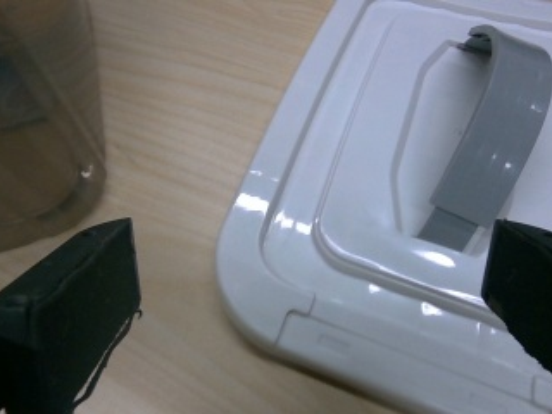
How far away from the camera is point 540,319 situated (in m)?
0.073

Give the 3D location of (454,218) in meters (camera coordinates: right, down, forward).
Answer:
(0.069, 0.004, 0.145)

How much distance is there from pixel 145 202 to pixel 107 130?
5.2 centimetres

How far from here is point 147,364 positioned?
0.464ft

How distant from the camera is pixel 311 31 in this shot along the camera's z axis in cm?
23.0

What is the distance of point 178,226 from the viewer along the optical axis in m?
0.169

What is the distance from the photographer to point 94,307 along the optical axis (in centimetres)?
6.9

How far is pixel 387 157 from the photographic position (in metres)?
0.179

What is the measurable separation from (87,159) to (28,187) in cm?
3.0

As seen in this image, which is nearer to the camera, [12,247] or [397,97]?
[12,247]

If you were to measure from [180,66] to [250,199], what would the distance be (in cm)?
10.7

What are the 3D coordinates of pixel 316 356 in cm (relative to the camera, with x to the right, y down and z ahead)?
(1.4, 5.3, 13.3)

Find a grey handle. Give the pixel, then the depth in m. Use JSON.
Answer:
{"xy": [492, 135], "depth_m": 0.137}

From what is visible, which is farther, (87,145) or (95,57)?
(95,57)

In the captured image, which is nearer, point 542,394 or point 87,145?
point 542,394

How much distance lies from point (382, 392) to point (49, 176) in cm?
17.6

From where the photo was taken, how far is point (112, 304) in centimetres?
7.5

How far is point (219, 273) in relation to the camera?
0.145m
